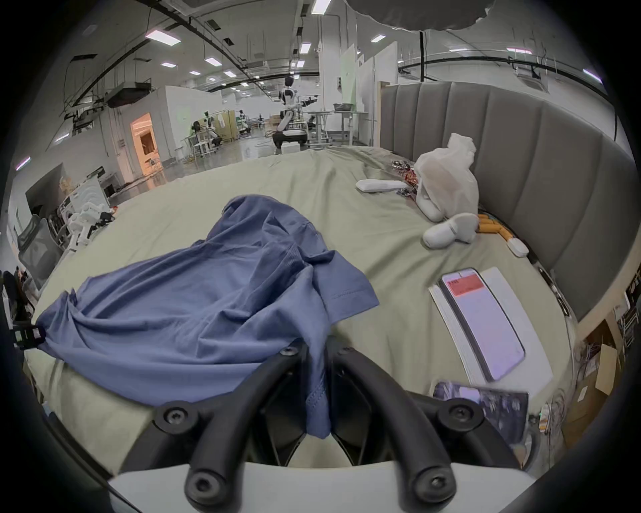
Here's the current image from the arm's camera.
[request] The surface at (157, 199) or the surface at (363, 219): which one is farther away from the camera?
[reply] the surface at (157, 199)
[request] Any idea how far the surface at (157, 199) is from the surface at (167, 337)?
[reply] 77.3 centimeters
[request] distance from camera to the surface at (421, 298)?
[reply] 21.5 centimeters
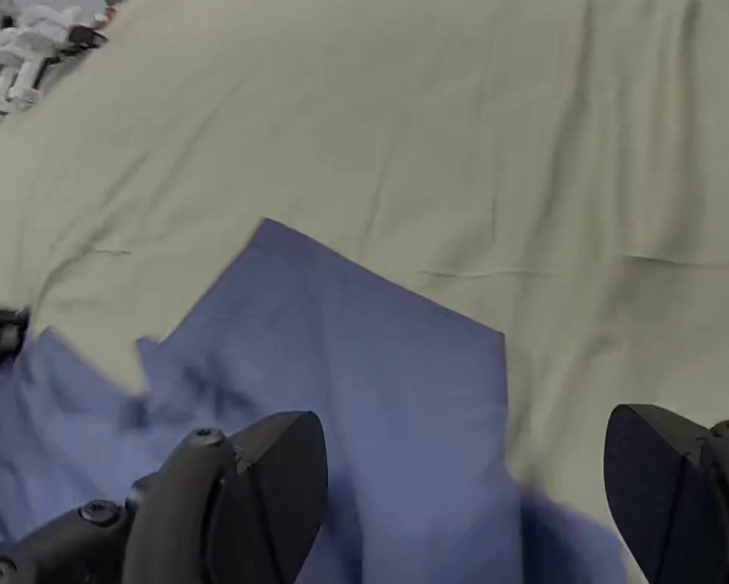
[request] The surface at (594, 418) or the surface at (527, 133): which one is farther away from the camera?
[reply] the surface at (527, 133)
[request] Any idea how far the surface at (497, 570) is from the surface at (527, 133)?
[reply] 23.8 centimeters
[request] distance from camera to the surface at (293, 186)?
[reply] 27.9 centimeters
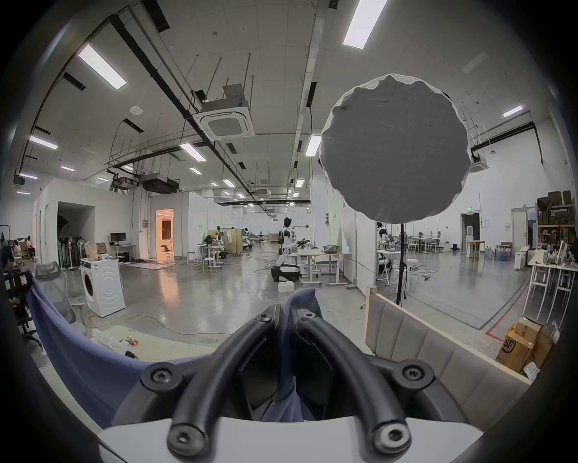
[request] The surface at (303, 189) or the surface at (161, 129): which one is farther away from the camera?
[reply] the surface at (303, 189)
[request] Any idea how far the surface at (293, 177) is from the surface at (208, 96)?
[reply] 565.0 centimeters
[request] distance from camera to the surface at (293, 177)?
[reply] 851.3 centimeters
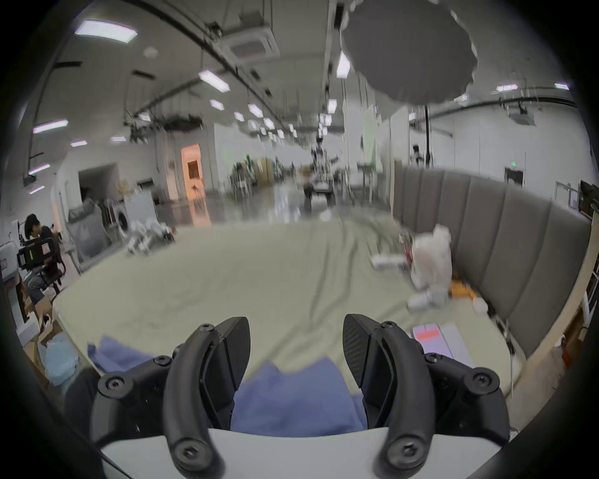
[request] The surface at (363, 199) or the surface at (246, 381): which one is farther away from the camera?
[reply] the surface at (363, 199)
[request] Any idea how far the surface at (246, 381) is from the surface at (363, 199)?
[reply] 434.0 centimeters
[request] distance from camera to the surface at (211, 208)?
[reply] 450.2 centimeters
